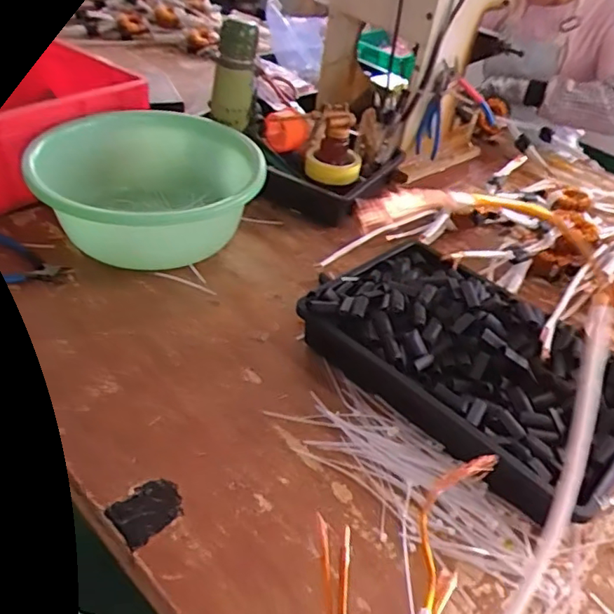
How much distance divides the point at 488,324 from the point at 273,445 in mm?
269

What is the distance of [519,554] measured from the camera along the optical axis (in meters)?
0.503

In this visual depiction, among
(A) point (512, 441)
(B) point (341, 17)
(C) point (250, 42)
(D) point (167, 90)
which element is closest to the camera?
(A) point (512, 441)

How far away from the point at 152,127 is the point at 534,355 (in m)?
0.598

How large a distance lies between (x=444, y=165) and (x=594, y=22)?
500mm

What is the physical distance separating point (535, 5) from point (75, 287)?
1.126m

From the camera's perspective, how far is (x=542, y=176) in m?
1.066

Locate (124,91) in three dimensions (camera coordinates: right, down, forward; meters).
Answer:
(-0.259, -0.306, 0.785)

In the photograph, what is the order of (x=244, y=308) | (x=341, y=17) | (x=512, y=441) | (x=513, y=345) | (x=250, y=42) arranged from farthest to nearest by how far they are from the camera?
(x=341, y=17) → (x=250, y=42) → (x=244, y=308) → (x=513, y=345) → (x=512, y=441)

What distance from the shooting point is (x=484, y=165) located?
1.146 m

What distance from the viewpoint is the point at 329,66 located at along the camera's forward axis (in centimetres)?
105.5

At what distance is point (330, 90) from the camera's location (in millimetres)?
1154

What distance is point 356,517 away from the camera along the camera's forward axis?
51.2 cm

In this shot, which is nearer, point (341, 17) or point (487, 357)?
point (487, 357)

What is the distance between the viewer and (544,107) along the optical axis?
112.9cm

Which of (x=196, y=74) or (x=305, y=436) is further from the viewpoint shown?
(x=196, y=74)

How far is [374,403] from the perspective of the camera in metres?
0.612

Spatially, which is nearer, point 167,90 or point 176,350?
point 176,350

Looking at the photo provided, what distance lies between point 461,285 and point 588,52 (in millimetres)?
900

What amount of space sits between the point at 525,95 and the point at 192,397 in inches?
39.52

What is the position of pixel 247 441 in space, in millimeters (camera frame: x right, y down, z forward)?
(-61, 136, 558)

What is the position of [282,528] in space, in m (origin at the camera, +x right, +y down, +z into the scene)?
(-0.022, 0.199, 0.496)

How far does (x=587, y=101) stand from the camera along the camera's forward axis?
3.722 feet
